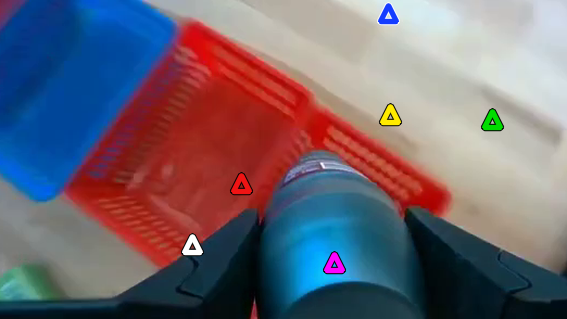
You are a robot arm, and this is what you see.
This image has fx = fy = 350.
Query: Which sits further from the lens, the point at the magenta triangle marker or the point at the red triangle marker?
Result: The point at the red triangle marker.
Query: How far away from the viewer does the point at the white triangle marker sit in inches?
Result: 11in.
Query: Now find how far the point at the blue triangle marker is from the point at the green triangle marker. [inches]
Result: 5in.
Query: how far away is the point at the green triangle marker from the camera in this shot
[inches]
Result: 11in.
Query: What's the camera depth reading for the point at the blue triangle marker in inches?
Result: 12in.
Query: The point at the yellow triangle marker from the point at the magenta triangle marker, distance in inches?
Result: 10in.
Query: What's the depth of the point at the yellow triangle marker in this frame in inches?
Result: 12in.
